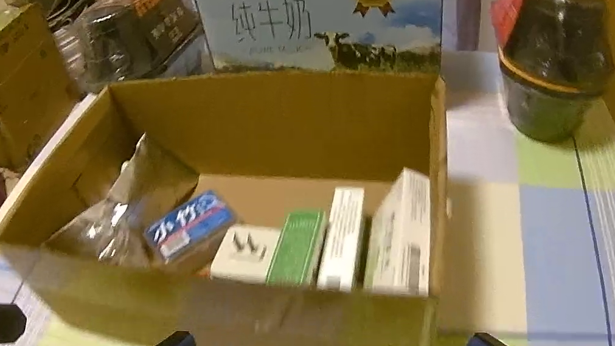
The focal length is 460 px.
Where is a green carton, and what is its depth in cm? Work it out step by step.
Location: (296, 247)
Edges: (278, 242), (318, 254)
Apparent span = √((318 − 278)² + (254 − 242)²) = 42 px
Physical span ≈ 3.3 cm
Distance = focal length × physical span / apparent span = 460 × 3.3 / 42 = 36.1 cm
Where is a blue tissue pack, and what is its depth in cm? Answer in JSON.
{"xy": [190, 225], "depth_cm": 40.4}
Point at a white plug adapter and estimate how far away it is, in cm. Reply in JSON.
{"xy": [244, 255], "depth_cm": 37.6}
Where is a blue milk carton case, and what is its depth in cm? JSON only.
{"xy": [320, 2], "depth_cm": 43.8}
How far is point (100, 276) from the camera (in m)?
0.270
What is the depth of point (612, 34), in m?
0.544
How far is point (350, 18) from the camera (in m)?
0.448
